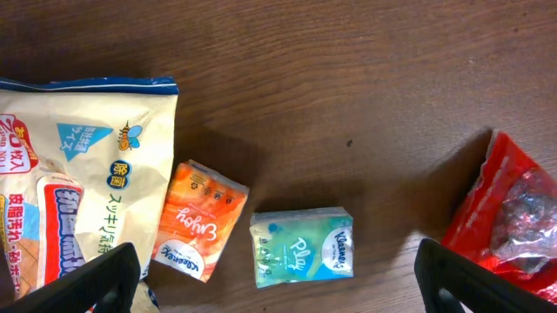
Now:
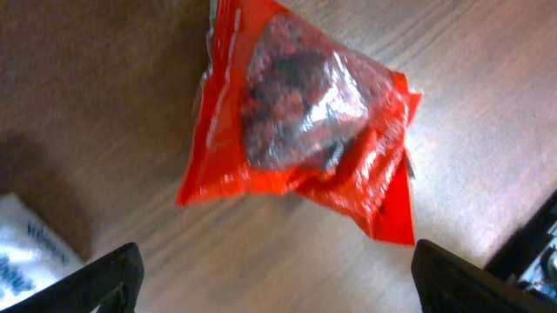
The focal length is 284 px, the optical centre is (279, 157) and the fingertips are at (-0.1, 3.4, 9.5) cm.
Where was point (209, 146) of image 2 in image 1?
[468, 226]
